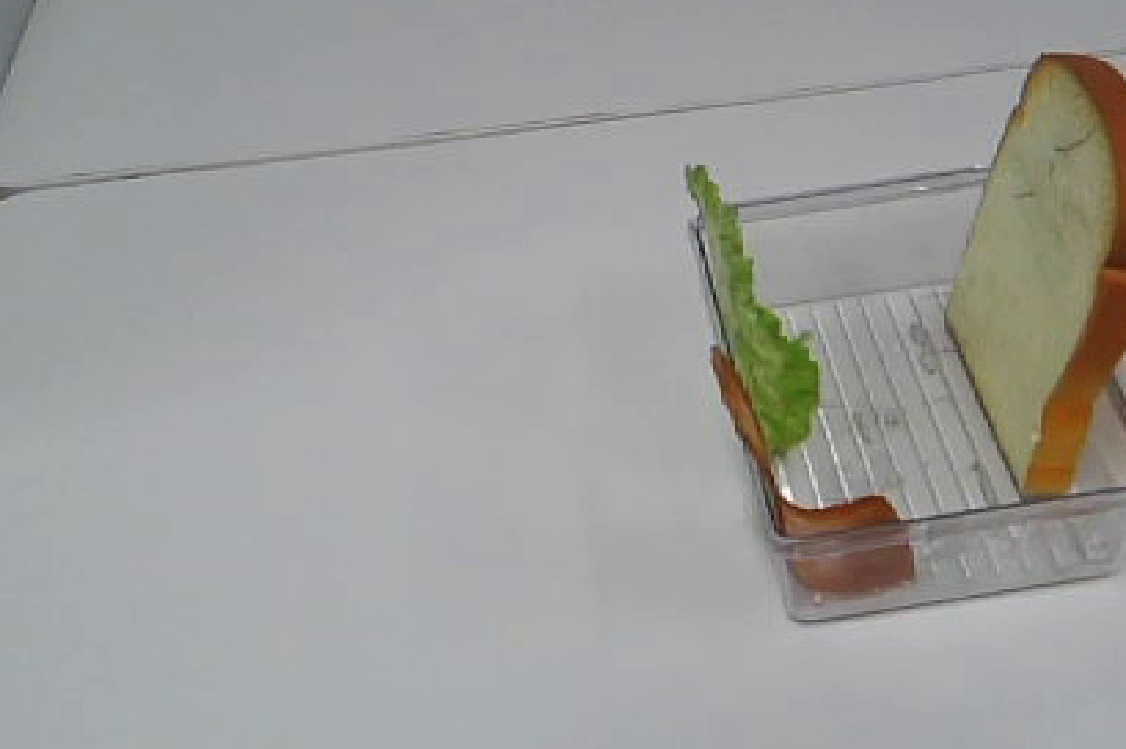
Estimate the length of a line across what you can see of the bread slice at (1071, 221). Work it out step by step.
Real span: about 13.9 cm
Endpoints: (1000, 445), (1119, 73)
Span in pixels = sqrt((1119 - 1000)^2 + (445 - 73)^2) = 391 px
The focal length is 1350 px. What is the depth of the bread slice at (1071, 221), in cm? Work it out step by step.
Depth = focal length * real span / span in pixels = 1350 * 13.9 / 391 = 48.0 cm
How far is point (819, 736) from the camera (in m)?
0.45
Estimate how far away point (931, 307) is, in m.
0.59
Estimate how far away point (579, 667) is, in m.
0.47
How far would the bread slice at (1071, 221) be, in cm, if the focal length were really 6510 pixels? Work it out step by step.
Depth = focal length * real span / span in pixels = 6510 * 13.9 / 391 = 231.4 cm
